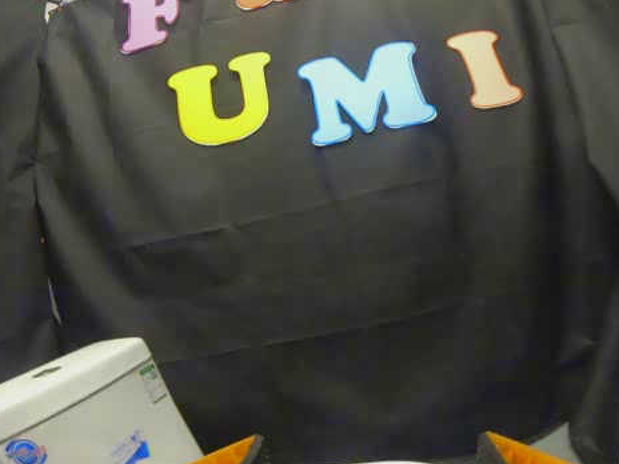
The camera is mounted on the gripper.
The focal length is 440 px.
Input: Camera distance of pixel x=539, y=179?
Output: The camera is 1118 mm from pixel x=539, y=179.
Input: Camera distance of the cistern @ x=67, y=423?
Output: The camera is 442 mm from the cistern @ x=67, y=423.
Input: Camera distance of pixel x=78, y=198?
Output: The camera is 1236 mm from pixel x=78, y=198.
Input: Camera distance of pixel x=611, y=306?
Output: The camera is 971 mm from pixel x=611, y=306.
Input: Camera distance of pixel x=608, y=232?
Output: The camera is 1003 mm from pixel x=608, y=232.
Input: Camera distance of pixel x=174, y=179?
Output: The camera is 1260 mm from pixel x=174, y=179.
